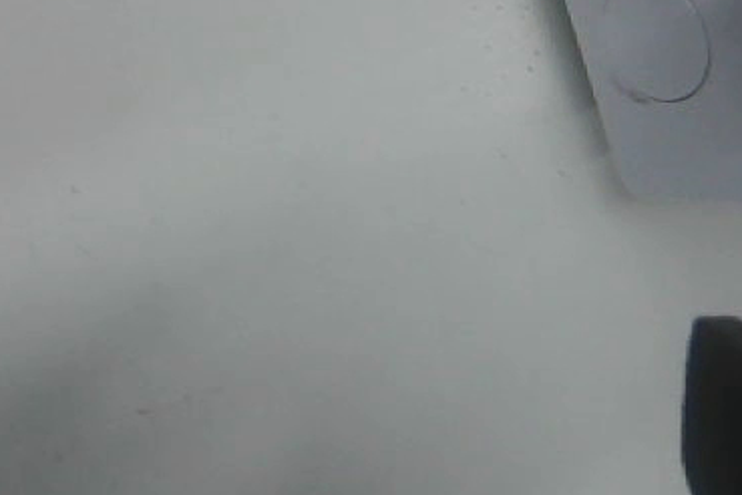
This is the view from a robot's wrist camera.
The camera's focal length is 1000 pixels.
> Is the round button within 4 centimeters of the gripper's line of approach?
Nope
> Report the depth value at the round button.
25.2 centimeters
